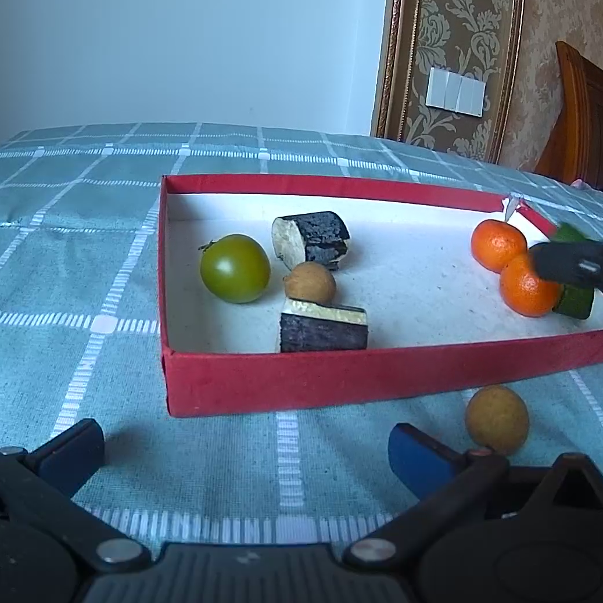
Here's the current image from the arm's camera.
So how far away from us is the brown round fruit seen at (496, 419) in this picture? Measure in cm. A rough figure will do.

I'd estimate 15 cm.

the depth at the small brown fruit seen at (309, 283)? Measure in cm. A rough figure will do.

It's roughly 20 cm from the lens.

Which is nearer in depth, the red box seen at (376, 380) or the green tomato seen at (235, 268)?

The red box is the nearer one.

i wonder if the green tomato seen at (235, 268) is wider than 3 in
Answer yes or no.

no

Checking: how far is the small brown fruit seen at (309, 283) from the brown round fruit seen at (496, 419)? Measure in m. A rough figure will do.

0.11 m or so.

